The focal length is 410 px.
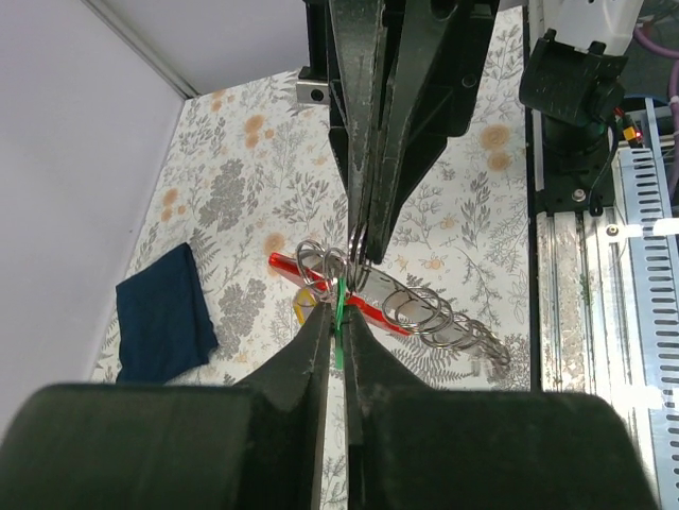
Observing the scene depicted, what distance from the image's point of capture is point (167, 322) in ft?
2.145

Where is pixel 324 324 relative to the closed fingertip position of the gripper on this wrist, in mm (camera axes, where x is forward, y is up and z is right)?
(-29, 0, -1)

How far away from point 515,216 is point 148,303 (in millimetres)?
576

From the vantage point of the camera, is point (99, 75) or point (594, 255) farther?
point (99, 75)

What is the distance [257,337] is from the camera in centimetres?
59.6

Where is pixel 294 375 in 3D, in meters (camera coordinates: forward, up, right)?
(0.084, -0.023, -0.010)

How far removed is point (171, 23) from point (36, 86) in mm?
274

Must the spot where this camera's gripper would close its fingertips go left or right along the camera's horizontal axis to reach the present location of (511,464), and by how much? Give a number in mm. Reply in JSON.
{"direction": "right", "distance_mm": 17}

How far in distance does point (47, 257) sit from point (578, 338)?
0.787 m

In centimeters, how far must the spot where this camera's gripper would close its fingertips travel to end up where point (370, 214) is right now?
4.0

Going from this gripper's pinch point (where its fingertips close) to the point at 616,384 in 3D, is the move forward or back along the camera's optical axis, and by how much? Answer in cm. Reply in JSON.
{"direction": "forward", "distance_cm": 24.4}

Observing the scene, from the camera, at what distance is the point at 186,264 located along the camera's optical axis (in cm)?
69.5

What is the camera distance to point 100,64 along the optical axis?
0.780 metres

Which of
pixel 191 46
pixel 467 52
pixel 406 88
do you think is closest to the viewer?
pixel 406 88

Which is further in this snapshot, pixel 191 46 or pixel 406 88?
pixel 191 46

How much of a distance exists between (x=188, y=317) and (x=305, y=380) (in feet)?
1.993

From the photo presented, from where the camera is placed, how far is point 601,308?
42.4cm

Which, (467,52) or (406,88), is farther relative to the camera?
(467,52)

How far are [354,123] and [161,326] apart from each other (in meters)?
0.617

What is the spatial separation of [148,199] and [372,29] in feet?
2.797

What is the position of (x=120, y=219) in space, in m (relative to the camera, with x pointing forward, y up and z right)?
(0.807, 0.081, -0.436)

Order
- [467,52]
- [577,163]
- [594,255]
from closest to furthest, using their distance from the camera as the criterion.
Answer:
[467,52] < [594,255] < [577,163]

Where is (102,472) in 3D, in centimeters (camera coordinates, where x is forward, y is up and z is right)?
(3.1, -1.6, -1.8)

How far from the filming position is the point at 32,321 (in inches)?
25.96

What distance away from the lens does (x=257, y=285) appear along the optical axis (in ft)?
2.079

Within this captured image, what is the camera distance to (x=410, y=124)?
0.128 m

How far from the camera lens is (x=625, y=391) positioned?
0.388 meters
